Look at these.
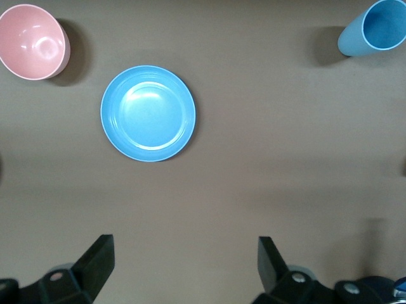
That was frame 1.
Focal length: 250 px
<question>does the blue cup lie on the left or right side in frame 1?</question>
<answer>right</answer>
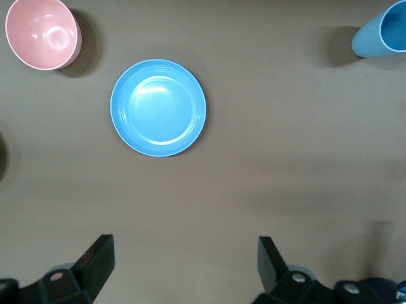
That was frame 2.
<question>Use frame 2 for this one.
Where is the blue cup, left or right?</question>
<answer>right</answer>
